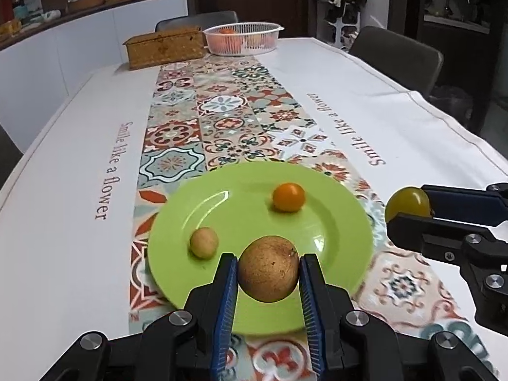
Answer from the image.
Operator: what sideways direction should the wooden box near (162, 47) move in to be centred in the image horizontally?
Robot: Right
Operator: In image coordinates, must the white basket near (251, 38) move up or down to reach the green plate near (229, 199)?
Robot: Down
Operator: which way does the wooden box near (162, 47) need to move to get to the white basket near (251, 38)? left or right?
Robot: Right
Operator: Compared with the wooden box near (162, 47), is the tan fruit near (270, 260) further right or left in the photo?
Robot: Right
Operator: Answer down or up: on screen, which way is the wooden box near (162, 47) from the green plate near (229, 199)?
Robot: Up
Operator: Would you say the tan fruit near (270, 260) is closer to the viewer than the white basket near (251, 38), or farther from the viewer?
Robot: Closer
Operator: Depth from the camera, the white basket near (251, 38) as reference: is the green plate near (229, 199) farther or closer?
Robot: Closer
